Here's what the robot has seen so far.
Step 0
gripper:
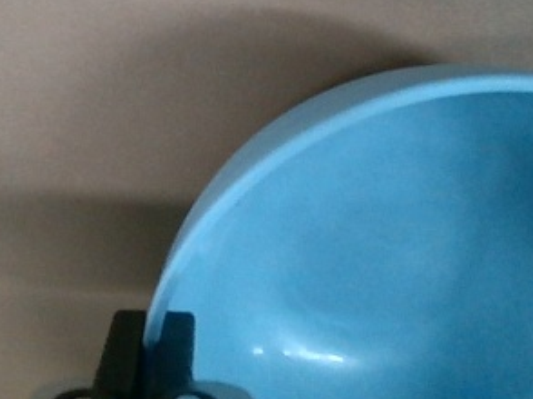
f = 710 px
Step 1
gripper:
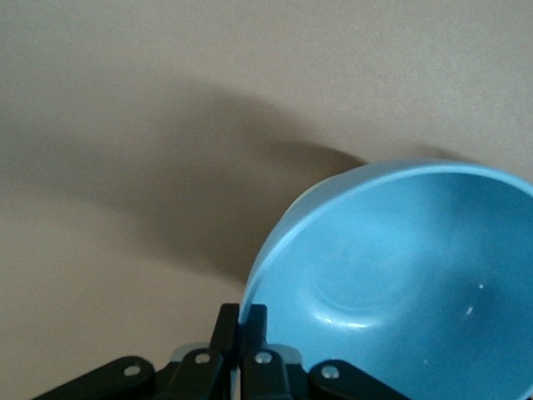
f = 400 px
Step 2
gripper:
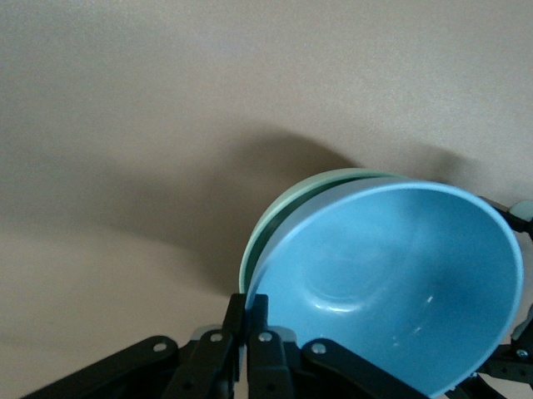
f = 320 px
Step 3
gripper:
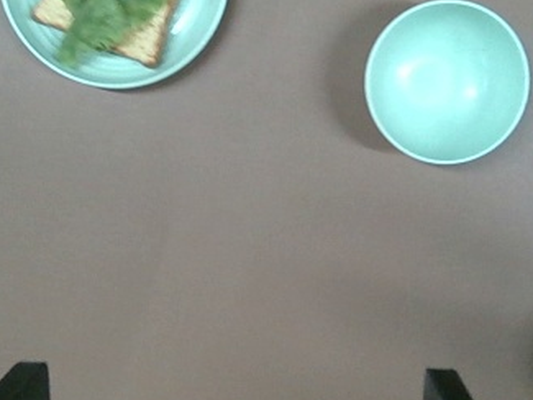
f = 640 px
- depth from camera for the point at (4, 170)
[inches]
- 23.2 inches
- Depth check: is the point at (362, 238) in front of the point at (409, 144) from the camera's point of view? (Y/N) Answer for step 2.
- Y
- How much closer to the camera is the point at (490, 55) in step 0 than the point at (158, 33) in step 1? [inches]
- 2.6 inches
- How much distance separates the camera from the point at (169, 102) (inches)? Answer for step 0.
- 7.1 inches
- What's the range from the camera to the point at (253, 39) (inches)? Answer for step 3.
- 22.3 inches
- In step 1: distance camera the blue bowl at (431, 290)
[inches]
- 7.7 inches
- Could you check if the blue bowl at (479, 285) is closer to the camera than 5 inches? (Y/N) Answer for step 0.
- N
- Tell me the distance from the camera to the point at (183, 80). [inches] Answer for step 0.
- 7.0 inches
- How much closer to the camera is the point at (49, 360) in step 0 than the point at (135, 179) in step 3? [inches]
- 14.5 inches
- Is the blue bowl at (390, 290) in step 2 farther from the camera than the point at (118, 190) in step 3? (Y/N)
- N
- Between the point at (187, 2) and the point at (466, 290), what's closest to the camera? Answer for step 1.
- The point at (466, 290)
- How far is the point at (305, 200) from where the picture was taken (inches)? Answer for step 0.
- 7.5 inches
